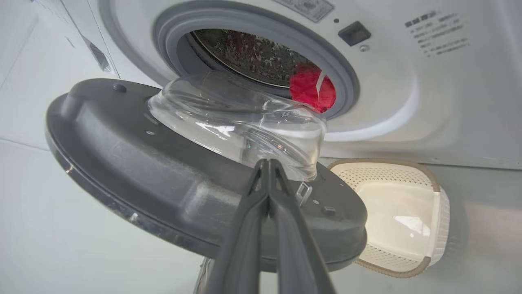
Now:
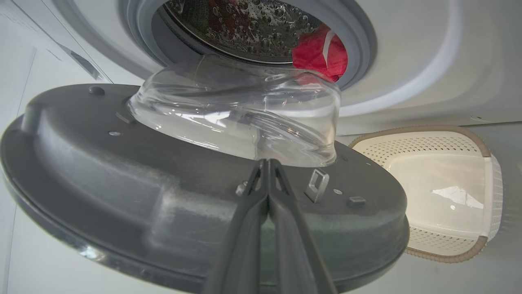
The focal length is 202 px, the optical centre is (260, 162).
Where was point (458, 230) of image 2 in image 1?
[410, 252]
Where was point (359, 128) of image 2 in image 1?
[338, 152]
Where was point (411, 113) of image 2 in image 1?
[382, 146]
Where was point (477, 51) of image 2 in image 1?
[433, 108]
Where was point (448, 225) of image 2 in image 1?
[402, 247]
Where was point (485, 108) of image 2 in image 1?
[439, 151]
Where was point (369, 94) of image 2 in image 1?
[350, 125]
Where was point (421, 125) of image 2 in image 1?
[389, 158]
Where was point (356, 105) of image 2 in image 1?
[338, 132]
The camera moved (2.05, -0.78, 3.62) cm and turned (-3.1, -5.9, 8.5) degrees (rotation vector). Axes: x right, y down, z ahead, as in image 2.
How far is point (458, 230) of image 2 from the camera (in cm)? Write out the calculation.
Same point in image 1: (410, 252)
Lens distortion: too large to triangulate
Depth by eye ~ 37.8 cm
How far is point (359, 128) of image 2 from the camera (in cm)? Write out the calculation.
Same point in image 1: (338, 152)
Lens distortion: small
Without the rotation = (338, 152) rotated by (3.1, 5.9, -8.5) degrees = (360, 127)
Parallax in x = 360 - 359 = 1 px, too small to triangulate
Depth by eye ~ 46.1 cm
